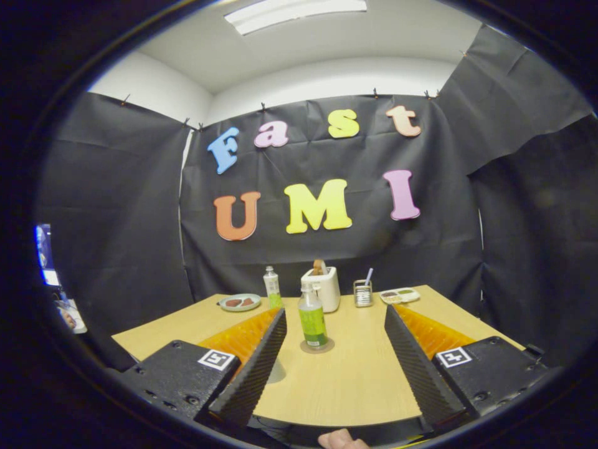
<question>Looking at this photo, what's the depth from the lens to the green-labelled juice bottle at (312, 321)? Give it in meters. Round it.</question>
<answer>That's 0.42 meters.</answer>
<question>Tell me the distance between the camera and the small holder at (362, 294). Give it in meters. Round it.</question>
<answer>Approximately 0.68 meters.</answer>
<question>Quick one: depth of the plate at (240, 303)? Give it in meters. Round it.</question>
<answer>Close to 0.80 meters.</answer>
